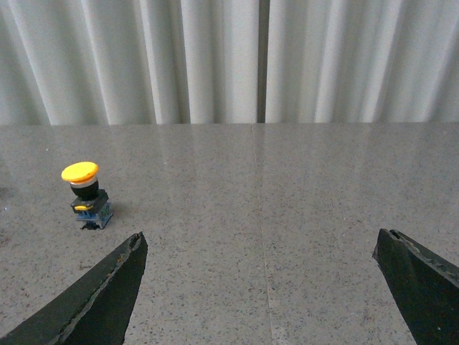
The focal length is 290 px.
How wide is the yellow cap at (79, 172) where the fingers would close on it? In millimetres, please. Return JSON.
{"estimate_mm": 38}
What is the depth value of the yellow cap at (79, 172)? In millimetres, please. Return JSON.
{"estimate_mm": 313}
